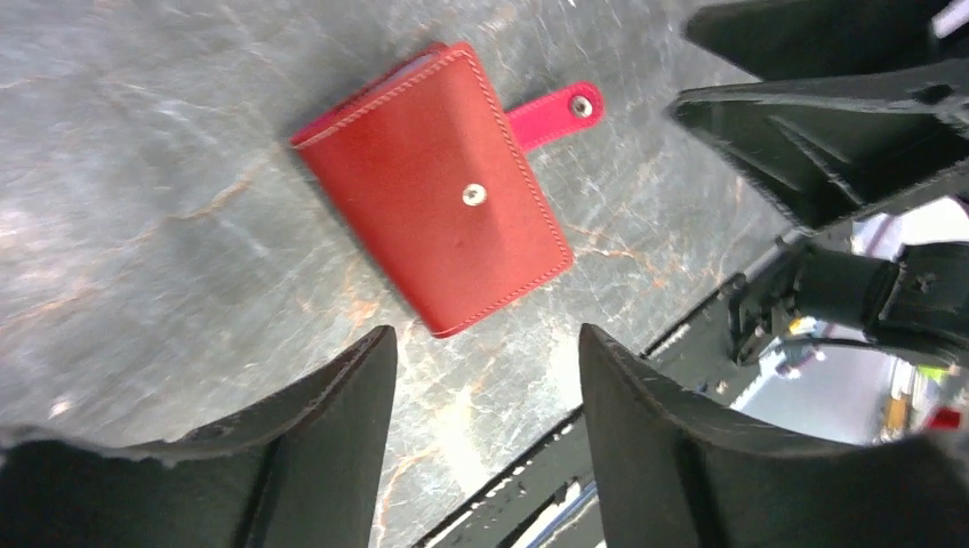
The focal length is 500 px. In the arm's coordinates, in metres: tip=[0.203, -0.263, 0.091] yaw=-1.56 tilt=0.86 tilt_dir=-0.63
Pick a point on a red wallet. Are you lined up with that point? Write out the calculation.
Red wallet: at (411, 153)
Where the gripper would land if it went straight down: (377, 282)
Gap right in the image ≈ 0.004 m
Gap up in the image ≈ 0.055 m
Image right, in the arm's axes = (cos(yaw), sin(yaw)) = (cos(-1.56), sin(-1.56)) = (0.011, -1.000)
Image up, in the arm's axes = (-sin(yaw), cos(yaw)) = (1.000, 0.011)
Move = gap right * image right + gap up * image up = 0.004 * (0.011, -1.000) + 0.055 * (1.000, 0.011) = (0.055, -0.003) m
New position = tip + move = (0.203, -0.263) + (0.055, -0.003) = (0.258, -0.266) m
Distance to move = sqrt(0.055^2 + (-0.003)^2) = 0.055 m
Lined up (within 0.02 m)? 0.055 >= 0.02, so no
